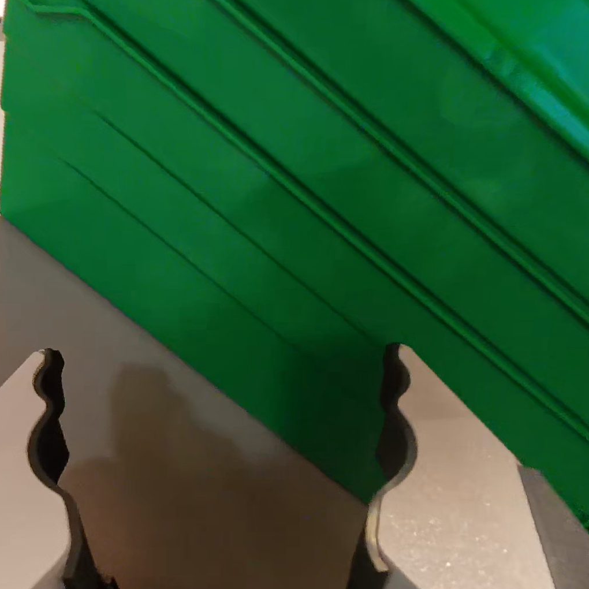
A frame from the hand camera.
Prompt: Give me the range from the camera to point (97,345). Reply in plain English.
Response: Measured from the camera, point (97,345) is 19.4 cm away.

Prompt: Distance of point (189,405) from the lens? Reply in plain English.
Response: The camera is separated from point (189,405) by 20.1 cm.

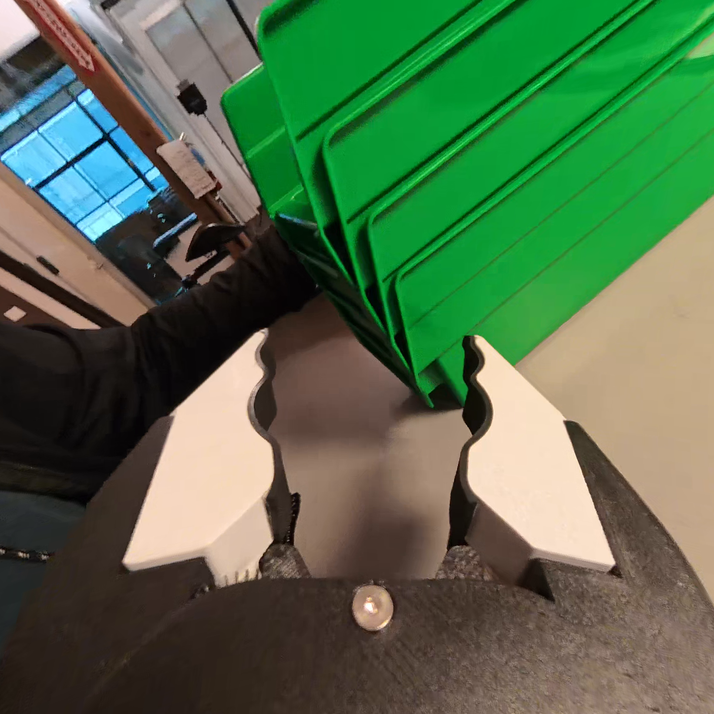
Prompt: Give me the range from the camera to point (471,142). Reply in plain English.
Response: Measured from the camera, point (471,142) is 12.7 cm away.

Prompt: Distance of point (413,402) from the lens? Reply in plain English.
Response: The camera is separated from point (413,402) by 22.7 cm.

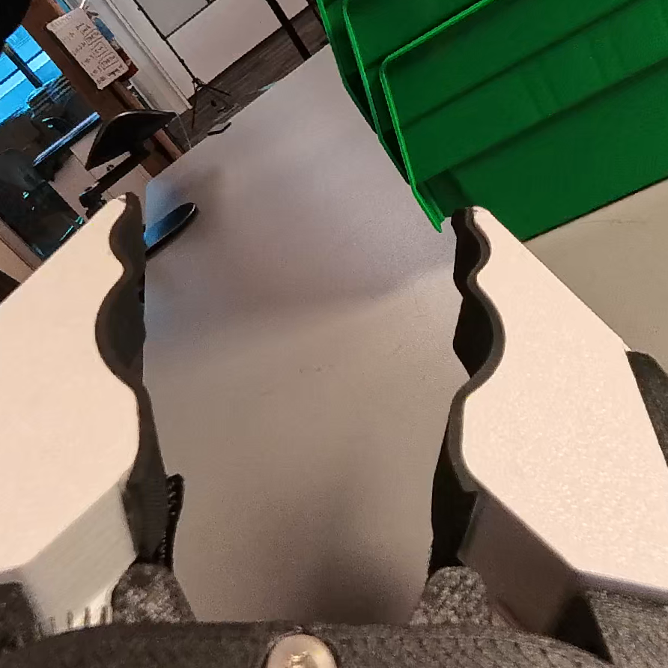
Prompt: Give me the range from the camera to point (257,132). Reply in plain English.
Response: Measured from the camera, point (257,132) is 64.9 cm away.

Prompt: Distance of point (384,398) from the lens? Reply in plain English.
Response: The camera is separated from point (384,398) by 24.4 cm.

